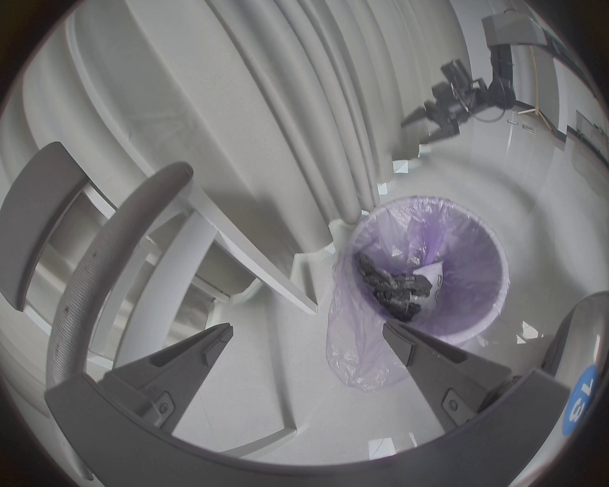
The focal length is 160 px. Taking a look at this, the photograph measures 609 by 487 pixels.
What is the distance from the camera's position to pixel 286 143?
1.014 feet

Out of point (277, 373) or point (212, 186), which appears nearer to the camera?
point (212, 186)

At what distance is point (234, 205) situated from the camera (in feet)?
1.131

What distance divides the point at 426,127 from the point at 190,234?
106.7 centimetres

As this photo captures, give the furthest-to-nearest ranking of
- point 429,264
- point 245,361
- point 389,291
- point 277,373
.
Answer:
1. point 245,361
2. point 277,373
3. point 429,264
4. point 389,291

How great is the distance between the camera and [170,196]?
122mm

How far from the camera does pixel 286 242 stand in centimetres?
52.4

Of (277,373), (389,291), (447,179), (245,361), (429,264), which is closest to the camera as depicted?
(389,291)

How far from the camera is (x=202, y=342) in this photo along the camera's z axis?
0.065 m

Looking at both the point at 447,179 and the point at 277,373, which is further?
the point at 447,179

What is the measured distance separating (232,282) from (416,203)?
1.800 feet

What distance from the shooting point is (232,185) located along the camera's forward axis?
13.45 inches

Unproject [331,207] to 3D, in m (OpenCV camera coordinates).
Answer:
(0.098, -0.128, 0.556)

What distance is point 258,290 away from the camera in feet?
1.881

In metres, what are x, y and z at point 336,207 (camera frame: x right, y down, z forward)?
(0.112, -0.126, 0.555)

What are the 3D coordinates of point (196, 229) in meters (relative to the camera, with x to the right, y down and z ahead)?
(-0.120, -0.017, 0.165)

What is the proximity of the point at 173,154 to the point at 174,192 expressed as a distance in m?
0.169

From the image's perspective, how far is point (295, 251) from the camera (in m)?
0.555

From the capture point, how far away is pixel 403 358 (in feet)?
0.211

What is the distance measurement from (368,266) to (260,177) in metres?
0.302

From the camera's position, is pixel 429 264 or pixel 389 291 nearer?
pixel 389 291

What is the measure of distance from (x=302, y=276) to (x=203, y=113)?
0.512 m

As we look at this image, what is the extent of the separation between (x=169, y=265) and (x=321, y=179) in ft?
1.483
